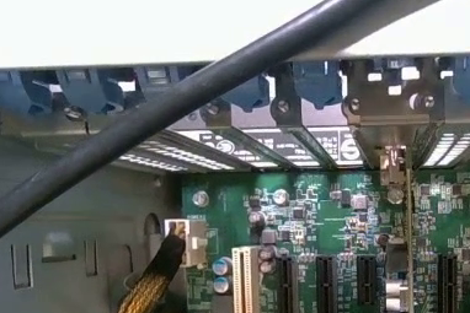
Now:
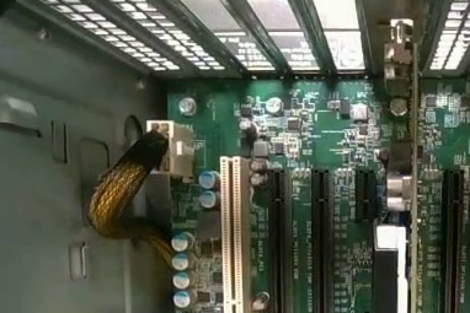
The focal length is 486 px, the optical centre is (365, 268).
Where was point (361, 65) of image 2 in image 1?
[359, 159]
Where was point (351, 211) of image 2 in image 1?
[353, 292]
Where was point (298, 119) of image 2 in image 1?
[302, 209]
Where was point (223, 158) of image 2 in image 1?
[234, 250]
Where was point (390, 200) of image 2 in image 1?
[389, 297]
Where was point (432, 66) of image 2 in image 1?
[426, 164]
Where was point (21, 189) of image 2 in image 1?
[60, 310]
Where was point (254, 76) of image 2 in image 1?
[261, 170]
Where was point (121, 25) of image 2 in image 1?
[145, 155]
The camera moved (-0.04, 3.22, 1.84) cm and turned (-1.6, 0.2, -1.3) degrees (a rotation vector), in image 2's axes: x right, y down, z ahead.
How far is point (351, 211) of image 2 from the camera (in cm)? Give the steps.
Match in image 1: (353, 292)
Lens distortion: small
Corrected for the turn = (353, 292) rotated by (1.6, -0.2, 1.3) degrees = (351, 278)
Parallax in y = 278 - 211 = 67 px
Pixels from centre = 278 - 268 = 10 px
Depth = (focal length · move down - pixels from centre · move ahead) / parallax = (486 · 3.22 - 10 · 1.84) / 67 = (1564.92 - 18.4) / 67 = 1546.52 / 67 = 23.1 cm
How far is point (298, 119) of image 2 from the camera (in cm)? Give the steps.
Match in image 1: (302, 209)
Lens distortion: small
Corrected for the turn = (302, 209) rotated by (1.6, -0.2, 1.3) degrees = (302, 194)
Parallax in y = 194 - 119 = 75 px
Pixels from centre = 194 - 268 = -74 px
Depth = (focal length · move down - pixels from centre · move ahead) / parallax = (486 · 3.22 - (-74) · 1.84) / 75 = (1564.92 - (-136.16)) / 75 = 1701.08 / 75 = 22.7 cm
